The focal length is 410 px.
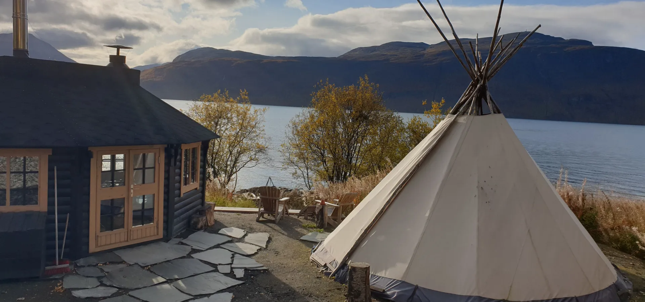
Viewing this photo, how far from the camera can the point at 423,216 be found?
232 inches

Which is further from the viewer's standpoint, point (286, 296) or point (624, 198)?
point (624, 198)

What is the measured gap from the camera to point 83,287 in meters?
5.69

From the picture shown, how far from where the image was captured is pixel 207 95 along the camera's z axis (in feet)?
89.2

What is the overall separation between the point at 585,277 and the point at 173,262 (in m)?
6.21

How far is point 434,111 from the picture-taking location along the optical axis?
77.1 ft

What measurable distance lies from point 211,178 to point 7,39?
10.1 meters

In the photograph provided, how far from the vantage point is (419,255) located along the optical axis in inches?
221

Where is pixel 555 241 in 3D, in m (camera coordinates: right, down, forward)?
(3.19, 1.25, 5.61)

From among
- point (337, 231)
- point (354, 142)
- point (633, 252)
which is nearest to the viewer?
point (337, 231)

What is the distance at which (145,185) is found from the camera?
7.61m

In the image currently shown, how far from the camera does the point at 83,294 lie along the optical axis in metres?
5.45

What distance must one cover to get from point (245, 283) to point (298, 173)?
3121 cm

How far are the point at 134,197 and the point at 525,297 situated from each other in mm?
6607

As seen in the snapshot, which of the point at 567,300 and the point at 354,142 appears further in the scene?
the point at 354,142

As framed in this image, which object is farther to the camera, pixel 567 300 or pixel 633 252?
pixel 633 252

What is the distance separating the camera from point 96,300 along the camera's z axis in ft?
17.5

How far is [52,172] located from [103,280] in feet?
6.63

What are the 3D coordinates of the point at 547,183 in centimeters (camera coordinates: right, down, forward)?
(340, 49, 619)

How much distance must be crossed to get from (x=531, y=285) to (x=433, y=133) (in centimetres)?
266

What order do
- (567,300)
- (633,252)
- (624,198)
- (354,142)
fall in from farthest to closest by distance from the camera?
(354,142), (624,198), (633,252), (567,300)

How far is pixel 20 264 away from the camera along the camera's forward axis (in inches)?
231

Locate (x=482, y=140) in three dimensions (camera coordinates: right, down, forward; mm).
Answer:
(2438, -166, 6219)
